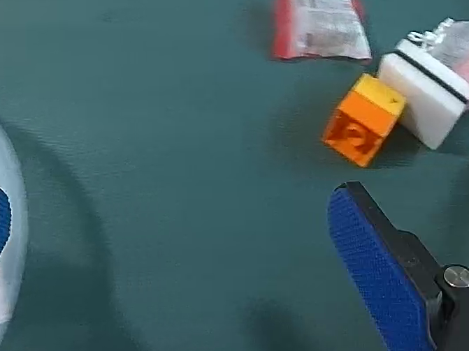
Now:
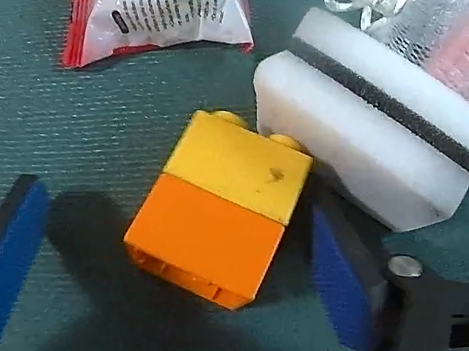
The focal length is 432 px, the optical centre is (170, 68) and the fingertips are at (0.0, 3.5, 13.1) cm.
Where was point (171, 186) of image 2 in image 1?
[357, 96]
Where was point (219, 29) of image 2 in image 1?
[354, 51]
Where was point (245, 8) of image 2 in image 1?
[367, 41]
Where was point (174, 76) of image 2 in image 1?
[330, 70]
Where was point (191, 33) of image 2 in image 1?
[340, 51]
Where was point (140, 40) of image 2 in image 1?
[314, 51]
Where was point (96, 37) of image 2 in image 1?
[296, 44]
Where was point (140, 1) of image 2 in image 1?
[322, 30]
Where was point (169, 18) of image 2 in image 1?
[333, 41]
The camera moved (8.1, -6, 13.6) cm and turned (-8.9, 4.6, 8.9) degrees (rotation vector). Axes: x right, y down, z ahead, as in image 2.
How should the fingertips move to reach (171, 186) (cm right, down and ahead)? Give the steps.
Same point in image 1: (357, 96)
Lens distortion: significant, but it mostly cancels in the depth
Without the rotation = (357, 96) rotated by (8.9, -4.6, -8.9) degrees = (315, 3)
Shift in y = 3 - 186 = -183 px
Pixels from centre = 3 - 68 = -65 px
Depth = (focal length * move down - pixels from centre * move ahead) / shift = (432 * (-6) - (-65) * 13.6) / (-183) = (-2592 - (-884)) / (-183) = -1708 / (-183) = 9.3 cm
Right of the camera = (x - centre x) * depth / focal length = (171 - 170) * 9.3 / 432 = 0.0 cm
Down from the camera = (y - centre y) * depth / focal length = (186 - 68) * 9.3 / 432 = 2.5 cm
From the fingertips = (right, down, depth) - fingertips = (0.0, 2.5, 9.3) - (0.0, 3.5, 13.1) = (0.0, -1.0, -3.8) cm
Between the fingers? maybe
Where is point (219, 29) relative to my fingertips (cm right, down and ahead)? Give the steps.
Same point in image 1: (354, 51)
Lens distortion: too large to triangulate
Estimated depth ~ 14.7 cm
Right of the camera = (x - centre x) * depth / focal length = (219 - 170) * 14.7 / 432 = 1.7 cm
Down from the camera = (y - centre y) * depth / focal length = (29 - 68) * 14.7 / 432 = -1.3 cm
From the fingertips = (right, down, depth) - fingertips = (1.7, -1.3, 14.7) - (0.0, 3.5, 13.1) = (1.7, -4.8, 1.6) cm
Between the fingers? no
